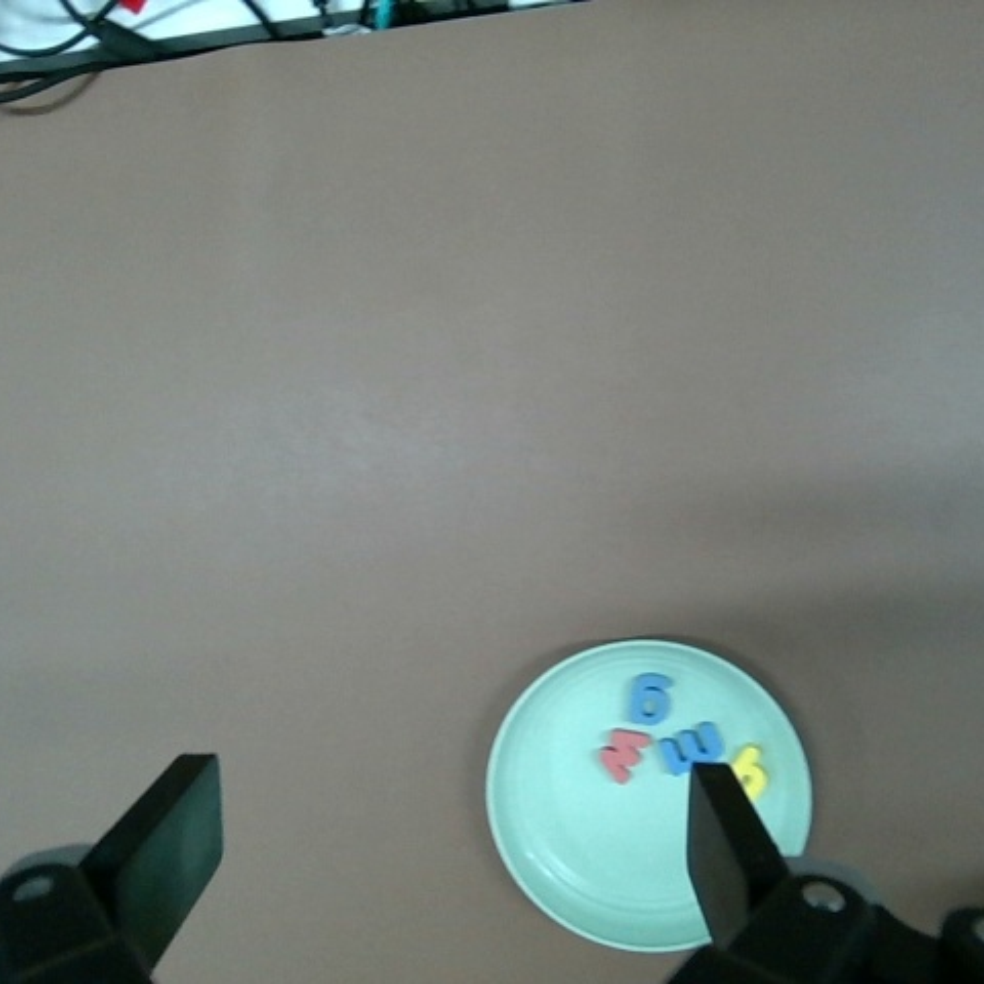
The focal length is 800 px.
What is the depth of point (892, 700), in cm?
50.4
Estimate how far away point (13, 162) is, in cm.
55.7
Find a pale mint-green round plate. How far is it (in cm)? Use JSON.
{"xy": [589, 825], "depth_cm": 52.3}
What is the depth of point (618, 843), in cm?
52.1
